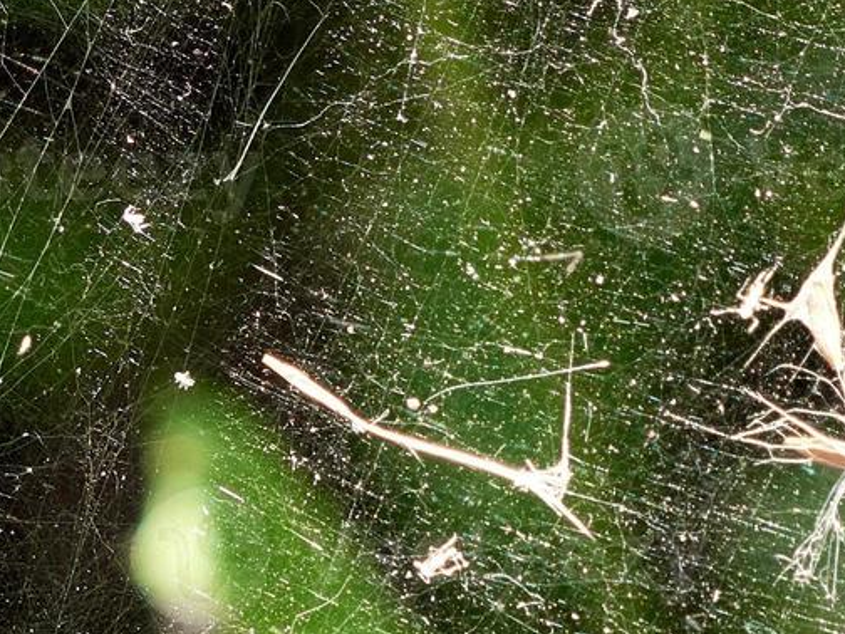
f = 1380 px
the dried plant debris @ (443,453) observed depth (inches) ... 3.4
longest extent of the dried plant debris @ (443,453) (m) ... 0.023
